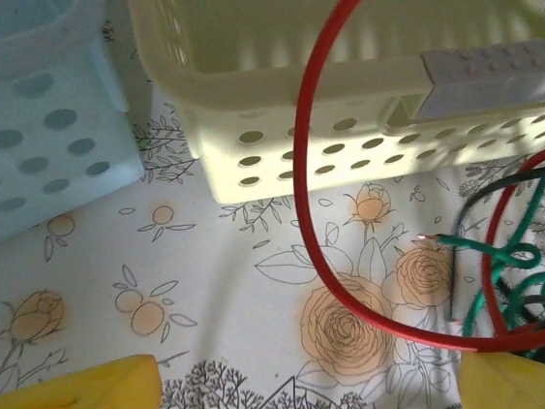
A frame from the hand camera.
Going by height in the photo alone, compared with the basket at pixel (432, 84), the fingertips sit lower.
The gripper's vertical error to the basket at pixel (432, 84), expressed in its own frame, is 6.5 centimeters up.
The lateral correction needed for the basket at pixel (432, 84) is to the right.
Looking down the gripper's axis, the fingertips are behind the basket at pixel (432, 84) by 2.7 centimeters.
